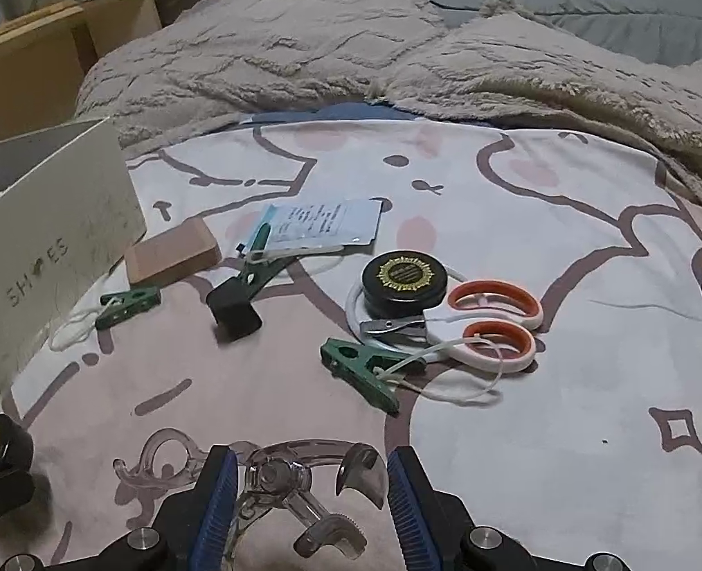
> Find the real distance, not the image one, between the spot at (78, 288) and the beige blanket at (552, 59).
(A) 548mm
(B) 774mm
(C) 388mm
(A) 548mm
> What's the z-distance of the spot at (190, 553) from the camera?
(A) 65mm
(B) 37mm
(A) 65mm
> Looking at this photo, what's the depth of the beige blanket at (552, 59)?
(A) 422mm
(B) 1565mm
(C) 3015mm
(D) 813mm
(A) 422mm
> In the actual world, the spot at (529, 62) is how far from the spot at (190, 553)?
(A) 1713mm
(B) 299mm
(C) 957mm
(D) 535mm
(D) 535mm
